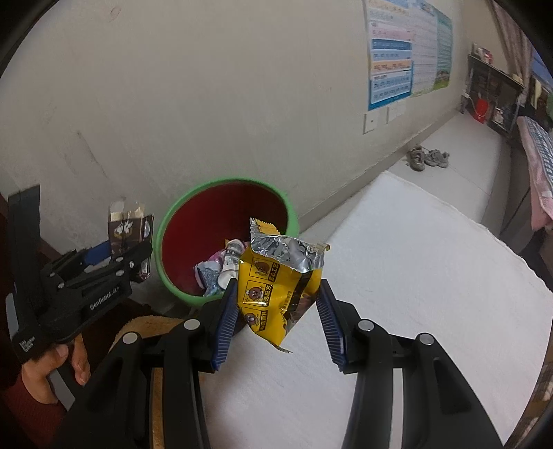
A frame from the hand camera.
Query: What's the camera depth reading for the spot at pixel <428, 262>? A rough figure will do.
Result: About 25 cm from the camera.
Query: Give the depth of the spot at pixel <260, 155> relative to the camera. A rough figure will do.
Result: Depth: 52 cm.
Query: From where this photo was taken, how far away is the spot at pixel <347, 245>? A rough figure will do.
Result: 30 cm or so.
Query: closest to cam between the spot at pixel <157, 253> and the spot at pixel <288, 260>?
Result: the spot at pixel <288, 260>
Query: Please report the distance between the lens and the spot at pixel <375, 344>. A rough figure will do.
Result: 6 cm from the camera.
Query: Give me the depth of the spot at pixel <222, 345>. A rough figure will do.
Result: Close to 8 cm.
